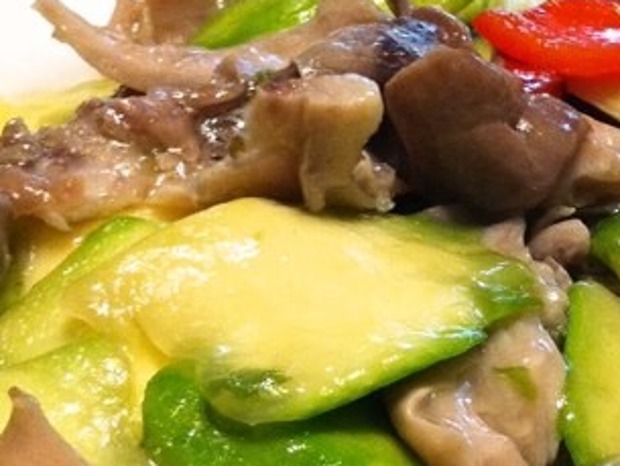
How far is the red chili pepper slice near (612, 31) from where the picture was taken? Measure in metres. 0.321 metres, roughly.
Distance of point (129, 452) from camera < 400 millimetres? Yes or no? Yes.
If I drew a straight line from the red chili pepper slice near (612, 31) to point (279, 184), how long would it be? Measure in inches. My estimate is 2.2 inches.
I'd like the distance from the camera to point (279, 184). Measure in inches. 11.7 inches from the camera.
